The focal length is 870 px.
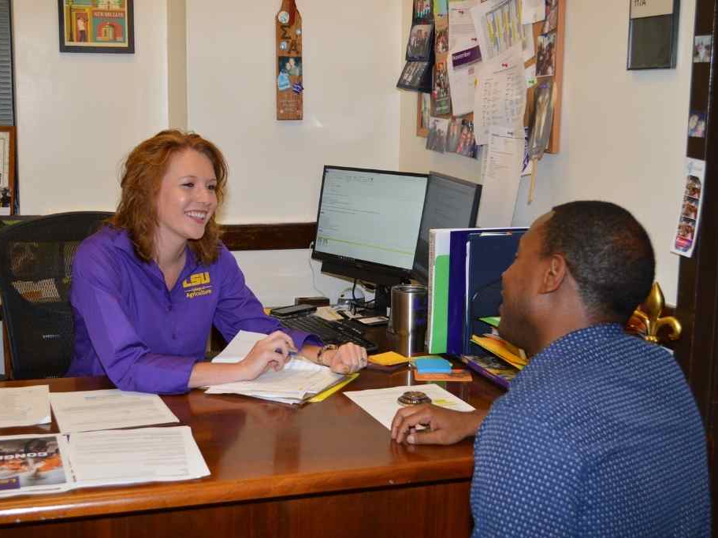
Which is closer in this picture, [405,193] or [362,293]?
[405,193]

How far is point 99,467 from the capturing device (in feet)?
4.87

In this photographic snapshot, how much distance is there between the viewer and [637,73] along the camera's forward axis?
206 cm

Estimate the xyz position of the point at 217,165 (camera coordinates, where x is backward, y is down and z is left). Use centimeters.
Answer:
(-237, -28, 39)

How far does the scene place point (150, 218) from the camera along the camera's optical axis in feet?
7.24

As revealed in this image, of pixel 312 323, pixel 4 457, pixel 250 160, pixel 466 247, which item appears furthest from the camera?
pixel 250 160

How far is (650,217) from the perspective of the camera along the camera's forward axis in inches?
80.1

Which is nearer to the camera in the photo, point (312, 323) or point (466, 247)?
point (466, 247)

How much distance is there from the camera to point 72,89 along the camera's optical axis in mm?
3655

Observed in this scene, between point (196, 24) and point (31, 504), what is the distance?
2.36m

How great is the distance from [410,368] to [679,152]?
0.81m

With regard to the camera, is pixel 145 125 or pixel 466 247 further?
pixel 145 125

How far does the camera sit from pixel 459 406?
188cm

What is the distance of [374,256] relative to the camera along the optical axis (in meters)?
2.90

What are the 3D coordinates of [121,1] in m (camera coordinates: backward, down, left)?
(-3.63, -1.12, 0.99)

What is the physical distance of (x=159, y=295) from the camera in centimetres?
221

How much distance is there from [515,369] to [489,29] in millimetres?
1155

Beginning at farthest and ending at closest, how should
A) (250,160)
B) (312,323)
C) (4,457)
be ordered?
(250,160) > (312,323) > (4,457)

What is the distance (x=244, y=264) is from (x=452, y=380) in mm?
1648

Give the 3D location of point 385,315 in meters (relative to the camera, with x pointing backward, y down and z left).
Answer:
(-2.90, 0.15, -0.09)

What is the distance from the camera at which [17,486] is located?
1.41m

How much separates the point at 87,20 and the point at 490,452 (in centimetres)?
305

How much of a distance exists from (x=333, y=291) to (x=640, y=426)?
8.35ft
